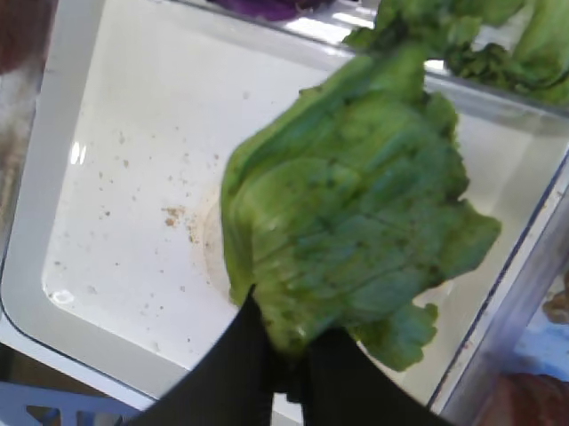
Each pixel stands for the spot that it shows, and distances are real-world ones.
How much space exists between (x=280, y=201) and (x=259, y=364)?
0.033m

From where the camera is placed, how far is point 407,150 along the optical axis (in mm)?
97

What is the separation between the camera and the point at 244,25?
228 millimetres

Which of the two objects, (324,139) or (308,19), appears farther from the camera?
(308,19)

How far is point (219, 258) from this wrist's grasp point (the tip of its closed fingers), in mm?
144

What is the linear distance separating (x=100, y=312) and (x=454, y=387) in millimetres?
216

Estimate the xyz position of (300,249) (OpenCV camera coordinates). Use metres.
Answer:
(0.003, 0.011, 0.092)

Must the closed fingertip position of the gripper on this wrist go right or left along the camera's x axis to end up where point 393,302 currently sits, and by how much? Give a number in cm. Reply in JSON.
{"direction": "right", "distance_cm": 2.3}

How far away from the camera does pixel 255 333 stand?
0.091 metres

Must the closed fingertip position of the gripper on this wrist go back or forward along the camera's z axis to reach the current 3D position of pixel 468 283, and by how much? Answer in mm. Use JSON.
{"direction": "forward", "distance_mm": 105}

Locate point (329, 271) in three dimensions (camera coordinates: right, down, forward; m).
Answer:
(0.009, 0.015, 0.092)

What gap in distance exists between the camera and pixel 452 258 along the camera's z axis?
0.099 m

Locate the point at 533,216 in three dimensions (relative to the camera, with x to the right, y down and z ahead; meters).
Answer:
(0.114, 0.008, 0.202)

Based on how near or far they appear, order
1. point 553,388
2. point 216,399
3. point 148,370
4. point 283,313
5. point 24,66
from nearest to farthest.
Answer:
point 216,399 < point 283,313 < point 553,388 < point 24,66 < point 148,370

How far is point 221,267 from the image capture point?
0.848 ft

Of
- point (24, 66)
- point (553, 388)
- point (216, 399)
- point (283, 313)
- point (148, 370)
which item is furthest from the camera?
point (148, 370)

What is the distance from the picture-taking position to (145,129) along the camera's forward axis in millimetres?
250

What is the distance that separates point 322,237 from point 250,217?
0.016 metres

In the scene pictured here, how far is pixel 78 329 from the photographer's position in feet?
0.919

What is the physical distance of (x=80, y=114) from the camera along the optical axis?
257 millimetres

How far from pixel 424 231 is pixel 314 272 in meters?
0.027

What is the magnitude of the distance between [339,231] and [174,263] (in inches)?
7.50

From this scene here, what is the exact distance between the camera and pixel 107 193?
264 millimetres

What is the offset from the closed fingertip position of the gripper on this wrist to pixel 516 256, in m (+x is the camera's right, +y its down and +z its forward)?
(0.109, -0.006, 0.089)

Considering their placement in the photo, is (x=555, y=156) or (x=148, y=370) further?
(x=148, y=370)

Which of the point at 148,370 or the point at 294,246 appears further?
the point at 148,370

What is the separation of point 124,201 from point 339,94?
0.653 ft
